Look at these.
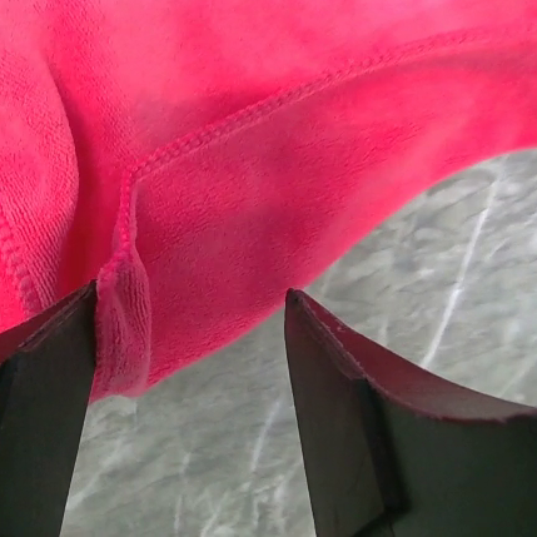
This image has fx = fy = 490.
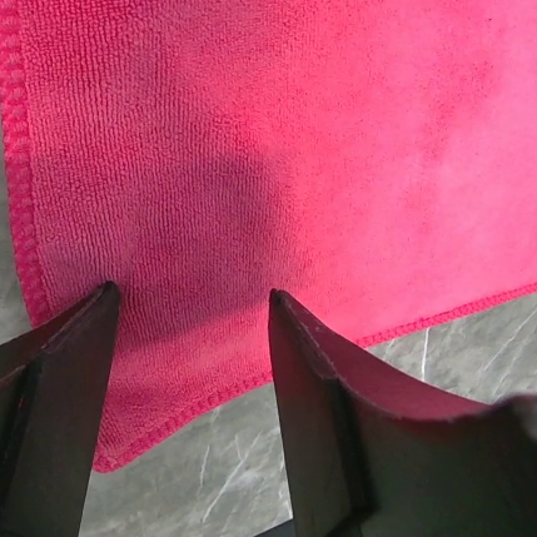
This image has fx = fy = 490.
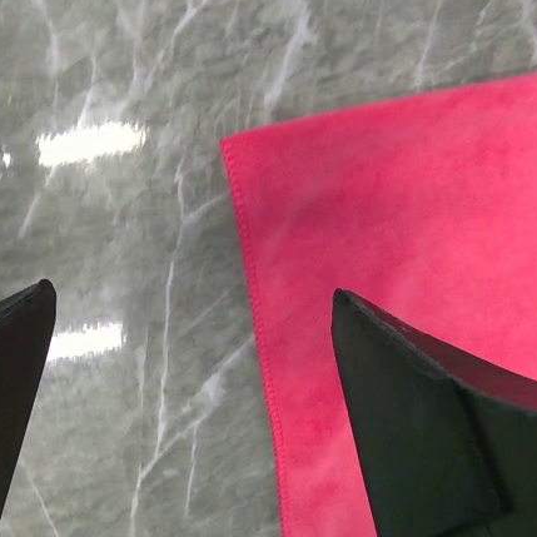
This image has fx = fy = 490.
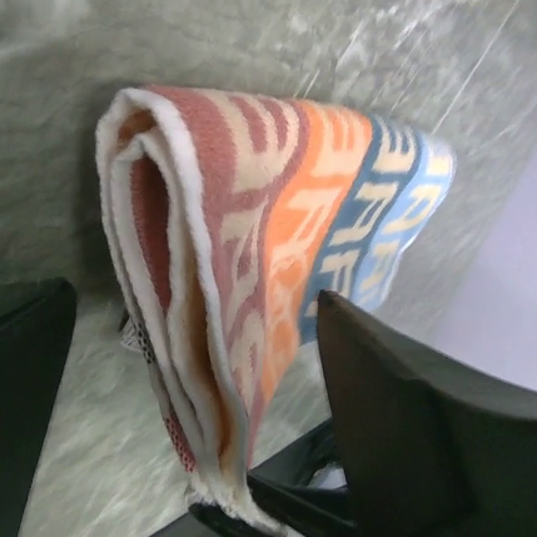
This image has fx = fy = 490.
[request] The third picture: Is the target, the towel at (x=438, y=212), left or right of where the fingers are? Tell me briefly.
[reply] The towel at (x=438, y=212)? right.
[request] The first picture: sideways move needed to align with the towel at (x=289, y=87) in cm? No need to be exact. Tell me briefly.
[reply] I'd say 3 cm to the right.
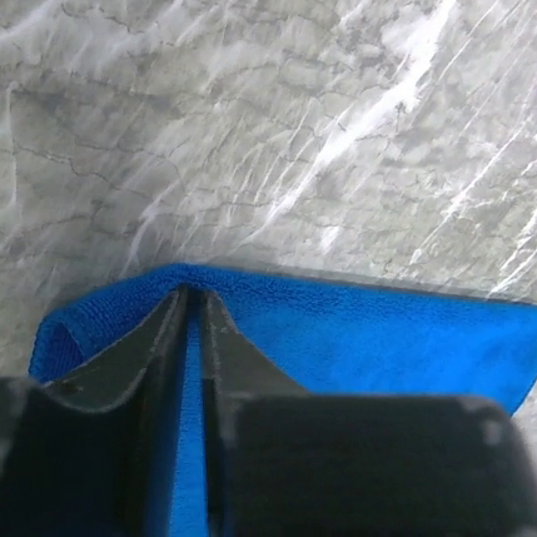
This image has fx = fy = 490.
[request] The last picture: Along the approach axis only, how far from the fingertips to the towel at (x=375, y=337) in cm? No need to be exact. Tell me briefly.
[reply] That'd be 2 cm.
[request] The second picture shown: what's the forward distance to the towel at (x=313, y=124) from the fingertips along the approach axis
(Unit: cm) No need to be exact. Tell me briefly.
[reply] Estimated 4 cm.
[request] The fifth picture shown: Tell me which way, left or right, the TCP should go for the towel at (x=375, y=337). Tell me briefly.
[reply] Should be right.
